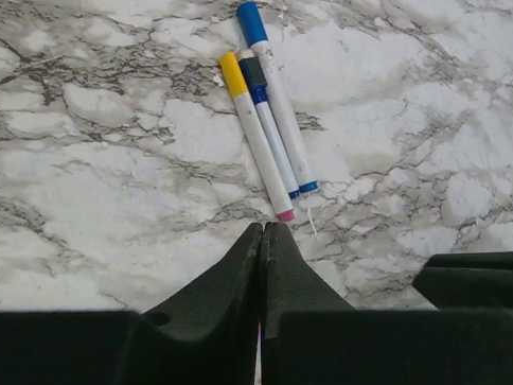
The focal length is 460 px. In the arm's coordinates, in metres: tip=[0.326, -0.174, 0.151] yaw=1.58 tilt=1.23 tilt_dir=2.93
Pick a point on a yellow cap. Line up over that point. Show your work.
Yellow cap: at (231, 71)
Going straight down, the gripper lands at: (143, 269)
Offset right in the picture ≈ 0.046 m
Offset up in the picture ≈ 0.136 m
Picture right, in the arm's axes = (cos(yaw), sin(yaw)) = (cos(1.58), sin(1.58)) = (-0.009, 1.000)
Picture up, in the arm's axes = (-sin(yaw), cos(yaw)) = (-1.000, -0.009)
Move = offset right × picture right + offset up × picture up = 0.046 × (-0.009, 1.000) + 0.136 × (-1.000, -0.009) = (-0.136, 0.045) m
Target = tip + move = (0.326, -0.174) + (-0.136, 0.045) = (0.190, -0.129) m
Length of the move = √((-0.136)² + 0.045²) = 0.143 m
Lined up to begin with (within 0.02 m)? 0.143 ≥ 0.02, so no
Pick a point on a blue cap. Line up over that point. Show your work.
Blue cap: at (247, 11)
Going straight down, the gripper lands at: (143, 269)
Offset right in the picture ≈ 0.055 m
Offset up in the picture ≈ 0.185 m
Picture right, in the arm's axes = (cos(yaw), sin(yaw)) = (cos(1.58), sin(1.58)) = (-0.009, 1.000)
Picture up, in the arm's axes = (-sin(yaw), cos(yaw)) = (-1.000, -0.009)
Move = offset right × picture right + offset up × picture up = 0.055 × (-0.009, 1.000) + 0.185 × (-1.000, -0.009) = (-0.185, 0.053) m
Target = tip + move = (0.326, -0.174) + (-0.185, 0.053) = (0.141, -0.121) m
Length of the move = √((-0.185)² + 0.053²) = 0.192 m
Lined up to begin with (within 0.02 m)? 0.192 ≥ 0.02, so no
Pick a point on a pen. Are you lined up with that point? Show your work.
Pen: at (281, 204)
Going straight down, the gripper lands at: (143, 269)
Offset right in the picture ≈ 0.087 m
Offset up in the picture ≈ 0.047 m
Picture right, in the arm's axes = (cos(yaw), sin(yaw)) = (cos(1.58), sin(1.58)) = (-0.009, 1.000)
Picture up, in the arm's axes = (-sin(yaw), cos(yaw)) = (-1.000, -0.009)
Move = offset right × picture right + offset up × picture up = 0.087 × (-0.009, 1.000) + 0.047 × (-1.000, -0.009) = (-0.048, 0.087) m
Target = tip + move = (0.326, -0.174) + (-0.048, 0.087) = (0.278, -0.087) m
Length of the move = √((-0.048)² + 0.087²) = 0.099 m
Lined up (within 0.02 m)? 0.099 ≥ 0.02, so no
